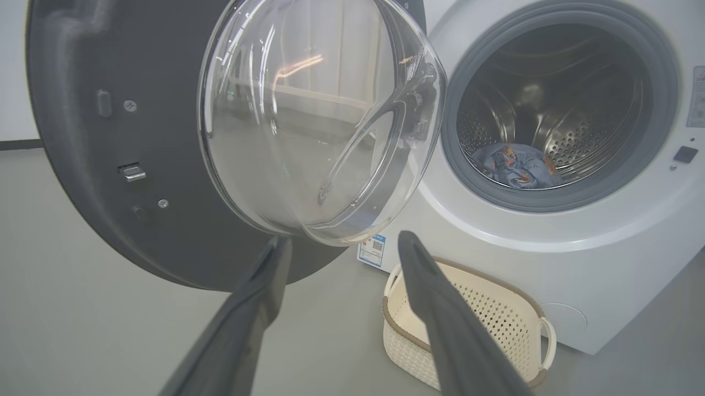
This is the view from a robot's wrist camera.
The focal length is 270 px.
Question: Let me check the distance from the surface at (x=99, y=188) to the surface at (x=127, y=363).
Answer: Estimated: 0.507 meters.

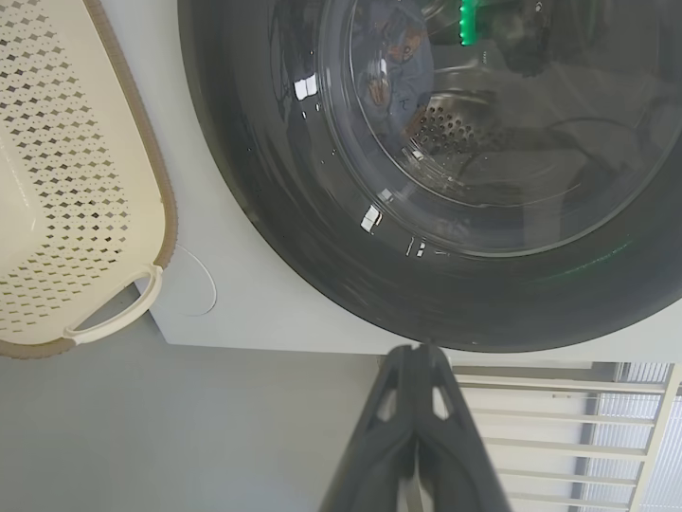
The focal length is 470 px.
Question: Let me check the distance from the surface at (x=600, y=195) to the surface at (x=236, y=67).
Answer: Estimated: 0.310 meters.

